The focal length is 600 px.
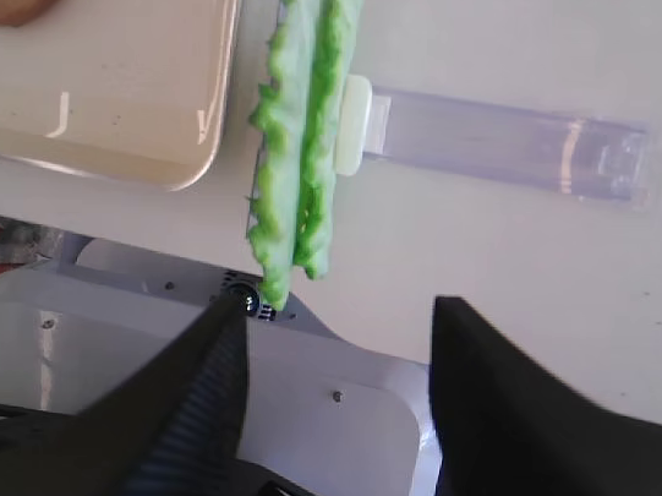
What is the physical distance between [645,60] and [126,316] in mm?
516

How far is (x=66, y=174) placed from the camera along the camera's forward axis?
31.9 centimetres

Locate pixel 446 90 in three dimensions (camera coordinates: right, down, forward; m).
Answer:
(0.053, -0.073, 0.272)

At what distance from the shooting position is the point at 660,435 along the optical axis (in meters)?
0.286

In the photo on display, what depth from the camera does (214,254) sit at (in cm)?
31.3

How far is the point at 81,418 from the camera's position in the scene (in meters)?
0.077

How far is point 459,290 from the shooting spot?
29.1 centimetres

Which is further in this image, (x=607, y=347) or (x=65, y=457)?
(x=607, y=347)

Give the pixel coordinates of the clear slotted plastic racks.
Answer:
(502, 141)

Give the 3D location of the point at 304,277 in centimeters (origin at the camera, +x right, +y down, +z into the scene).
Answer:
(-1.4, 1.5, 30.5)

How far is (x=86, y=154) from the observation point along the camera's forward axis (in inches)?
11.80

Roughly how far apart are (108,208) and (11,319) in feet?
1.243

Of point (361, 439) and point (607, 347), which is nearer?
point (607, 347)

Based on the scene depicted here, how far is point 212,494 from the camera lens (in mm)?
98

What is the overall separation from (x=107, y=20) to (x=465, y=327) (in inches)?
10.53

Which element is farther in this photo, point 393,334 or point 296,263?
point 393,334

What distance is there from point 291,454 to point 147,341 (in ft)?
0.588

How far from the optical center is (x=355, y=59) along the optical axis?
0.908 feet
